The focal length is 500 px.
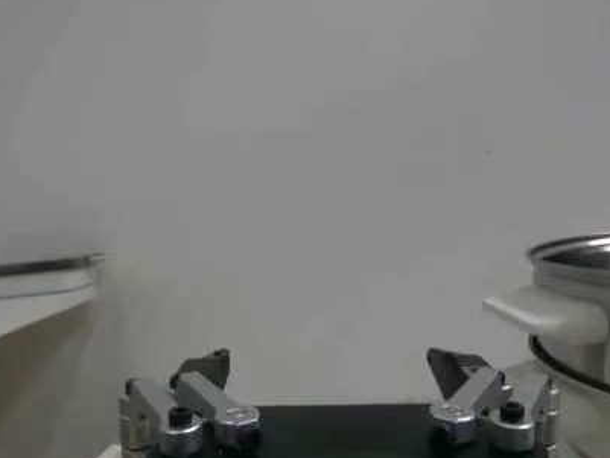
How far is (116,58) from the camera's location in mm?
640

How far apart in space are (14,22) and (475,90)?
0.594 metres

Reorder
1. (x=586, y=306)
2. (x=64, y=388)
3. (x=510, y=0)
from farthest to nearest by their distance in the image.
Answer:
(x=64, y=388) → (x=510, y=0) → (x=586, y=306)

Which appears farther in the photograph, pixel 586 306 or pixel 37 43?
pixel 37 43

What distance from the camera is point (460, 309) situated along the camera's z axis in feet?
2.097

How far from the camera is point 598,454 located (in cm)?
31.1

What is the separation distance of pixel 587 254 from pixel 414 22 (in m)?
0.348

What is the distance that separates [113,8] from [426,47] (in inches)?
15.67

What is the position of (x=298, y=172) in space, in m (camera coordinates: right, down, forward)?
(-0.008, -0.071, 0.635)

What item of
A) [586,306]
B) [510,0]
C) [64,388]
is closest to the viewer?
[586,306]

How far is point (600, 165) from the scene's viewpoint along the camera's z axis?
617 mm

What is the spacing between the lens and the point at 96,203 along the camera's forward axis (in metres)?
0.649

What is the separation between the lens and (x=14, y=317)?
49.1 centimetres

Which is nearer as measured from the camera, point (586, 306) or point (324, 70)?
point (586, 306)

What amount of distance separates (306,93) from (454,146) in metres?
0.196

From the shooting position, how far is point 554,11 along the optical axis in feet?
1.999

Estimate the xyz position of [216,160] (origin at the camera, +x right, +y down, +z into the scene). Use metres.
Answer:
(-0.113, -0.087, 0.639)

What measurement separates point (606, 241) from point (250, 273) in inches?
15.68

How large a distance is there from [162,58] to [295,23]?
175 millimetres

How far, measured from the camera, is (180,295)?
2.135ft

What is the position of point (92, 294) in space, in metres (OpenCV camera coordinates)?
(-0.265, 0.081, 0.618)

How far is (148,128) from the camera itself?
641 millimetres
